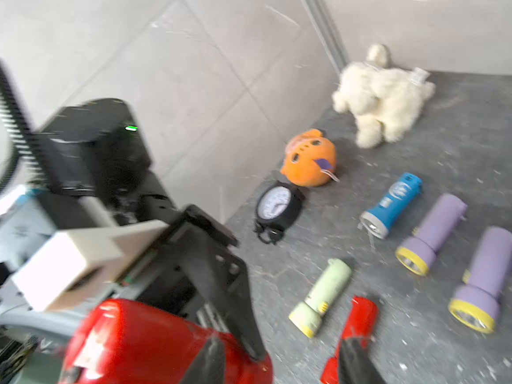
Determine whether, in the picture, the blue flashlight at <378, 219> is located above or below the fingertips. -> Above
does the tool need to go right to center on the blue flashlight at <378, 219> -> Yes
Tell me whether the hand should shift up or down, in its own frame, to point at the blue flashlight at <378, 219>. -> down
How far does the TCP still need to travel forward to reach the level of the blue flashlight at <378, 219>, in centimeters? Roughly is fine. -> 34
